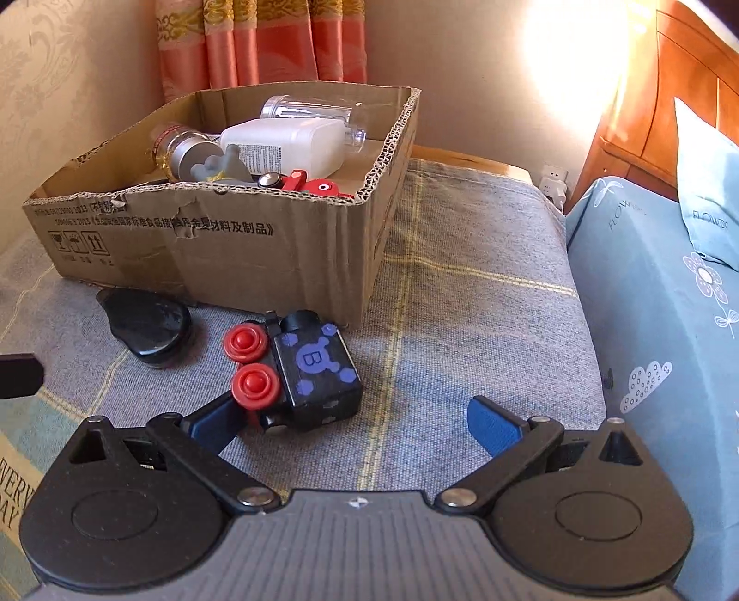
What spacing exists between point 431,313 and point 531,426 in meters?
0.107

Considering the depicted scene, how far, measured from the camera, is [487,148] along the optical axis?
0.904 m

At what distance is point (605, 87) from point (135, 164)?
1008 mm

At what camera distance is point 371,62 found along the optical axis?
2.529ft

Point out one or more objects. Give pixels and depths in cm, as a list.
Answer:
- box (259, 250): 14.0 cm
- toy train (296, 370): 13.2 cm

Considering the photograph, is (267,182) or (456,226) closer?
(267,182)

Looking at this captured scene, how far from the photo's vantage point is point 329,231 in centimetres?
12.6

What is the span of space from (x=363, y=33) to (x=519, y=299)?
848mm

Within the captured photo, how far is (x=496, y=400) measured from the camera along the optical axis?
0.153 metres

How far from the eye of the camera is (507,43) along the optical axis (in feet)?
2.117

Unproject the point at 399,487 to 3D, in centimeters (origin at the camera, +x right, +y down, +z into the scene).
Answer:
(1.7, 7.0, 12.8)

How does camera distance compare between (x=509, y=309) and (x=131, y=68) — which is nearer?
(x=509, y=309)

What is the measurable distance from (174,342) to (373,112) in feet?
0.925

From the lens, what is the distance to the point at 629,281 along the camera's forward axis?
0.512m

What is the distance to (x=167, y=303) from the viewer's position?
0.561 feet

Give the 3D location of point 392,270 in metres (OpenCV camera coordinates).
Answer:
(0.022, -0.029, 0.212)

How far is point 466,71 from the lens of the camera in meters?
0.742

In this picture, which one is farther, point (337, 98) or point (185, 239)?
point (337, 98)
